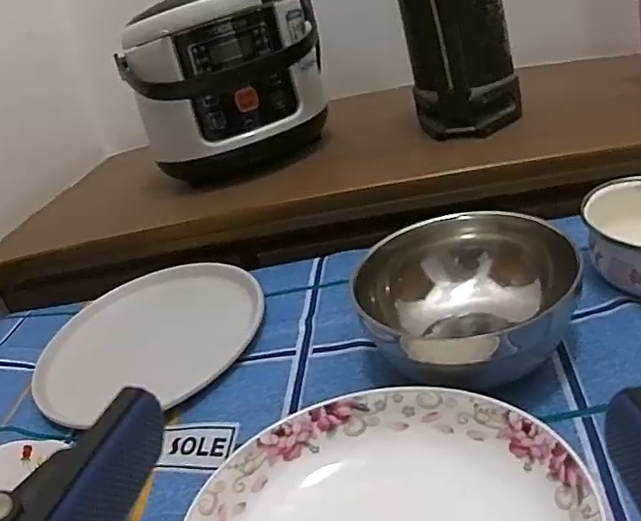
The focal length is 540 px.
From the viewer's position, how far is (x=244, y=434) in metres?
0.30

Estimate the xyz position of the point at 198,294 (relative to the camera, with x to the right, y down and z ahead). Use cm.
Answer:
(-10.6, 2.9, 45.6)

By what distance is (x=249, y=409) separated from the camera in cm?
31.5

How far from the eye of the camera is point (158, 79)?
0.50m

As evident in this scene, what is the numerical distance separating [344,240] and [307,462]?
257mm

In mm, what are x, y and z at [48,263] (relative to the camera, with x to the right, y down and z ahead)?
(-304, 6, 541)

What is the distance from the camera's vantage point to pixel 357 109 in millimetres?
716

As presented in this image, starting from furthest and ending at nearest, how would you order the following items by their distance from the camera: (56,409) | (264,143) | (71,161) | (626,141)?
(71,161), (264,143), (626,141), (56,409)

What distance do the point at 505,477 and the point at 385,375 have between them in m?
0.11

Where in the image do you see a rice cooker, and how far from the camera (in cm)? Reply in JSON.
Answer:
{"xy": [227, 79], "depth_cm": 49.8}

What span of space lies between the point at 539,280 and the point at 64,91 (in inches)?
31.30

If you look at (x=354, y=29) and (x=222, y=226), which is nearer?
(x=222, y=226)

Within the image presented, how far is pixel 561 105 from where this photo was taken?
0.54m

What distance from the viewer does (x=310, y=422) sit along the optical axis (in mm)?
258

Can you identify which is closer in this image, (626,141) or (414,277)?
(414,277)

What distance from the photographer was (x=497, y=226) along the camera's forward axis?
320mm

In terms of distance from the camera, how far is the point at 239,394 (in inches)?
12.92
